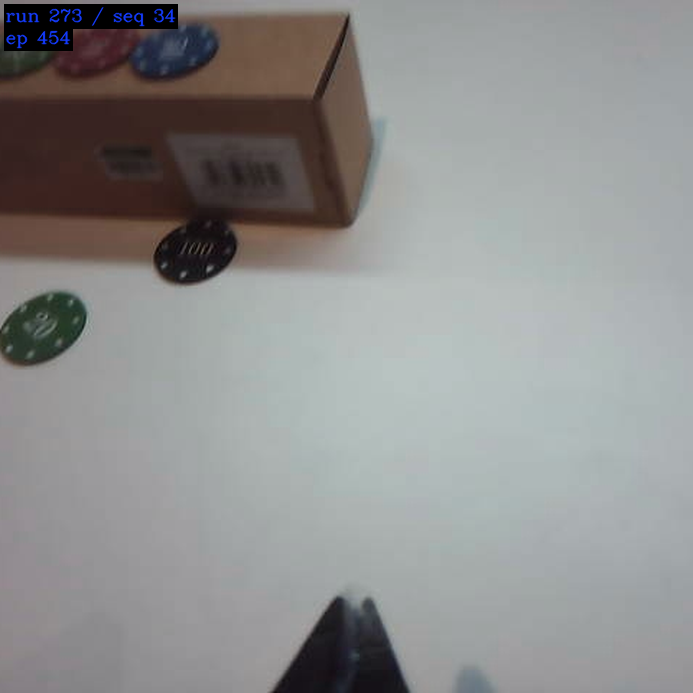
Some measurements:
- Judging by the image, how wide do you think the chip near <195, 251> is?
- 0.039 m
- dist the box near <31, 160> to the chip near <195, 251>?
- 0.088 m
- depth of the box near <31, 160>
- 0.312 m
